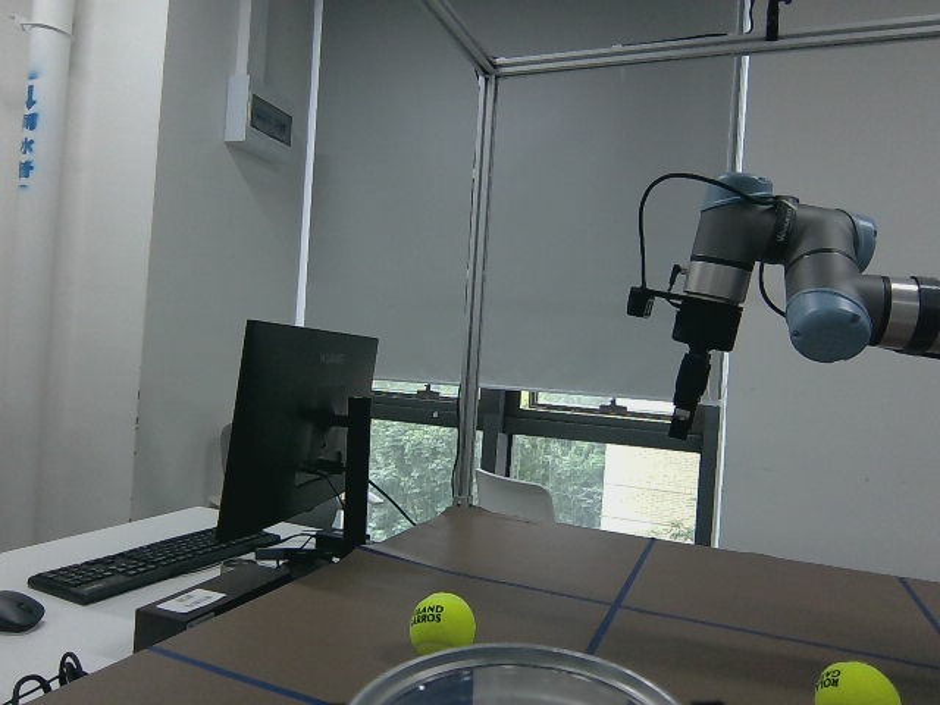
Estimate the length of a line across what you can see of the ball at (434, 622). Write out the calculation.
True size ≈ 6.6 cm
Edges: (410, 628), (474, 614)
Size in pixels = √((474 - 410)² + (628 - 614)²) = 66 px
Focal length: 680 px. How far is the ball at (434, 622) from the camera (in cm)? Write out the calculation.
Distance from the camera = focal length · true size / size in pixels = 680 · 6.6 / 66 = 68.0 cm
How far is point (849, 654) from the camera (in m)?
0.791
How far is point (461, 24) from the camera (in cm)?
123.7
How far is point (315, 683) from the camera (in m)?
0.633
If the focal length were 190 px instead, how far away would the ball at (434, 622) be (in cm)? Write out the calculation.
Distance from the camera = focal length · true size / size in pixels = 190 · 6.6 / 66 = 19.0 cm
